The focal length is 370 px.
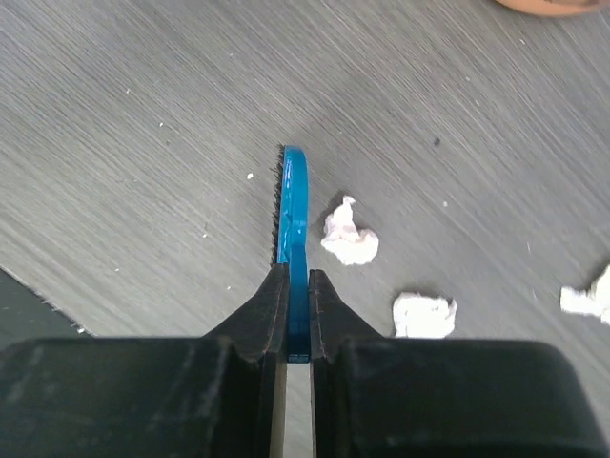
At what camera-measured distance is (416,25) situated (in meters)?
0.304

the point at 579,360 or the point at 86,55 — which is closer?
the point at 86,55

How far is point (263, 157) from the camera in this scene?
1.009 feet

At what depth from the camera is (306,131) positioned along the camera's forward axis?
308 millimetres

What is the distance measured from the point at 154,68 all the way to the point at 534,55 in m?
0.317

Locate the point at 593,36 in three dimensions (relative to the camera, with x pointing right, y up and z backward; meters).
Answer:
(0.249, 0.166, -0.321)

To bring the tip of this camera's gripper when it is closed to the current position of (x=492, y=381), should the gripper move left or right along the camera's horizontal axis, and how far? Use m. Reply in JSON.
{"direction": "right", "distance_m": 0.019}

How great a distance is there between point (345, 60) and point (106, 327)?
0.300 metres

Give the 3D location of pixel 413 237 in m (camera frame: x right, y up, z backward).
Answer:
(0.095, -0.008, -0.332)

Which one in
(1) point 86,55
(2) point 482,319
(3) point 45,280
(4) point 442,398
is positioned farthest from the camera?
(2) point 482,319

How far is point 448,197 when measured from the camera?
33.0cm

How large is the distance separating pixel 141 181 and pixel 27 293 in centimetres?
13.2

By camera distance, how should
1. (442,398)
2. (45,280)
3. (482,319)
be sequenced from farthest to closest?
(482,319) → (45,280) → (442,398)

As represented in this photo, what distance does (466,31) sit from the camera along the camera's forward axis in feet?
1.014

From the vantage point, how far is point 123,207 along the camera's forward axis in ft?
0.988

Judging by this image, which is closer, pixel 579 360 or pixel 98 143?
pixel 98 143

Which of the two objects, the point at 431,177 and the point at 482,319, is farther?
the point at 482,319

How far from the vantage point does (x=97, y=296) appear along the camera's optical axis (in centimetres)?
31.0

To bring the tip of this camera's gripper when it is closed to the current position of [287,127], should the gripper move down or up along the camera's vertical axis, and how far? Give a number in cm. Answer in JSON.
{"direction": "up", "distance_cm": 10.1}

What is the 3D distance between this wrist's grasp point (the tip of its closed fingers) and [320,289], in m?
0.036

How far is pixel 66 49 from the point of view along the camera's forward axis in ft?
0.915

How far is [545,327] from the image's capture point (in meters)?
0.361

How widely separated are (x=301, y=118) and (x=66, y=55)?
7.27 inches

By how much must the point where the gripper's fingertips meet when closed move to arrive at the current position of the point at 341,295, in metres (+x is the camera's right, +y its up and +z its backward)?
(0.034, -0.041, -0.184)

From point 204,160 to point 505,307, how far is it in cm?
30.6

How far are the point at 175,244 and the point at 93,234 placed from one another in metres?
0.066

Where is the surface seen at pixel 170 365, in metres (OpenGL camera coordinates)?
(-0.012, -0.012, -0.033)
